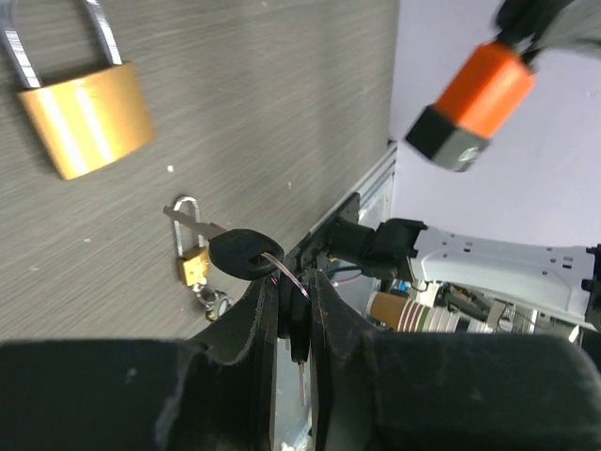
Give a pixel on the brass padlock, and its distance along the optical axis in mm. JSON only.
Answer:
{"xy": [86, 116], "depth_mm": 203}

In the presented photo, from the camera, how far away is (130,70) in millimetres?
222

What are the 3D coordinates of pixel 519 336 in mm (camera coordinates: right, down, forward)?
(21, 10, 34)

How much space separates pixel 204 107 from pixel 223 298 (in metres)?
0.178

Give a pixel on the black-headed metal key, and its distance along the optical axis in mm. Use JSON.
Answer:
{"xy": [246, 254], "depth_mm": 141}

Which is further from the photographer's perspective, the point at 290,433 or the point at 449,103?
the point at 290,433

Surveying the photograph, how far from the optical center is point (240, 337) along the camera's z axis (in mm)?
77

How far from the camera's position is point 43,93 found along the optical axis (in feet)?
0.604

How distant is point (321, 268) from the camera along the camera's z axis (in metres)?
0.581

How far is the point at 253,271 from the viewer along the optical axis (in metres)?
0.137

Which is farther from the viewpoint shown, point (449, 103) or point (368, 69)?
point (368, 69)

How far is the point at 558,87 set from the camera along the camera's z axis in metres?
0.593

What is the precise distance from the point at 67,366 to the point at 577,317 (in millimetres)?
507

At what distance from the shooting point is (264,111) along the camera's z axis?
1.210ft

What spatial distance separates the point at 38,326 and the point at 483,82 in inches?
10.81

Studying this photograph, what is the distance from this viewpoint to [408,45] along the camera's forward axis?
63.9 cm

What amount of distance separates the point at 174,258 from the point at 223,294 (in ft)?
0.234

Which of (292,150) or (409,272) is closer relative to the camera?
(292,150)

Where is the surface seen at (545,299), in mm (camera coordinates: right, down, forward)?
(284, 84, 425)
